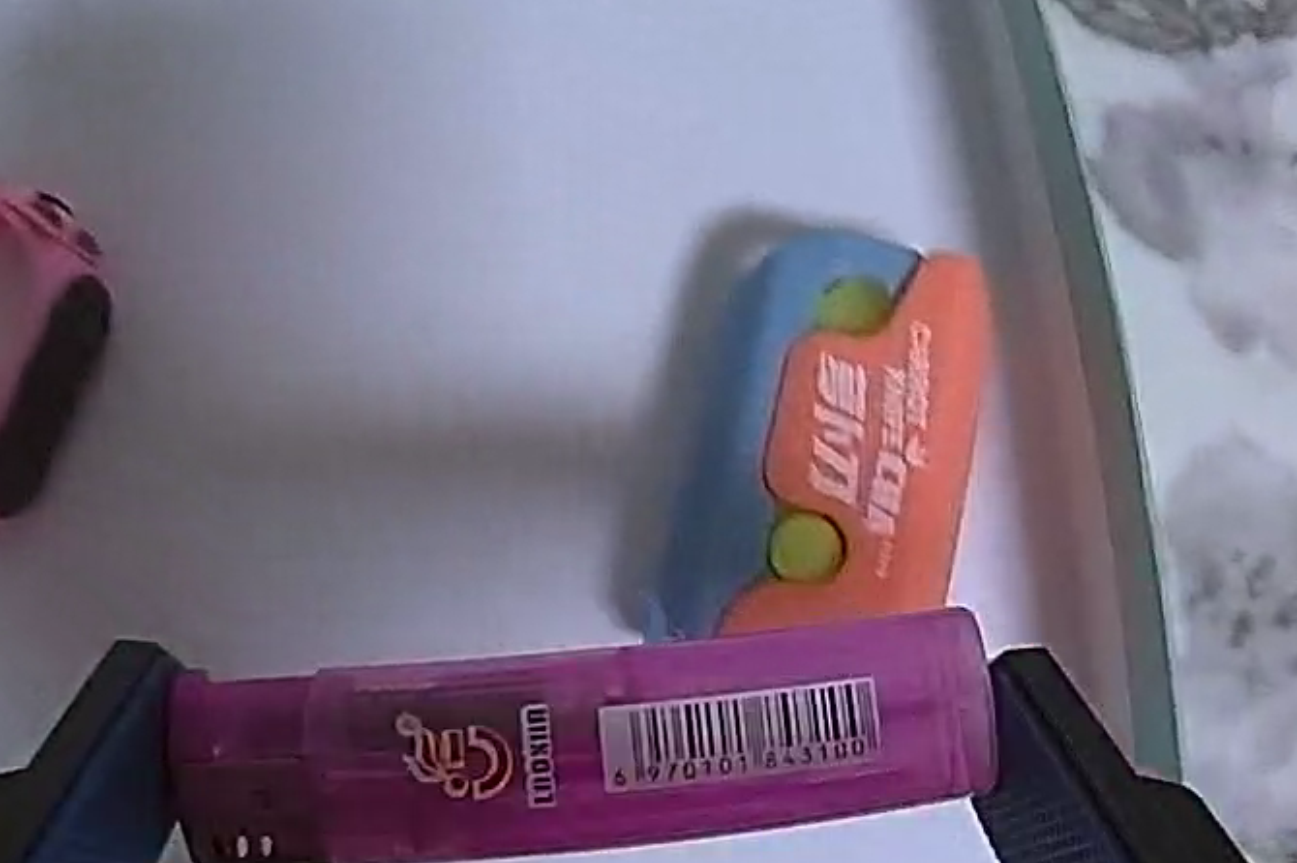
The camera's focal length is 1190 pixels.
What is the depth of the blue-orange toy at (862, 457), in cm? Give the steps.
Actual span ≈ 4.2 cm
Opposite edges: (694, 422), (971, 481)
Span in pixels = sqrt((971 - 694)^2 + (481 - 422)^2) = 283 px
Depth = focal length * actual span / span in pixels = 1190 * 4.2 / 283 = 17.7 cm
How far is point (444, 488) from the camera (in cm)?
19.0
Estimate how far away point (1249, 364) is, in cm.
18.7
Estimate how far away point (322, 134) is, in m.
0.214
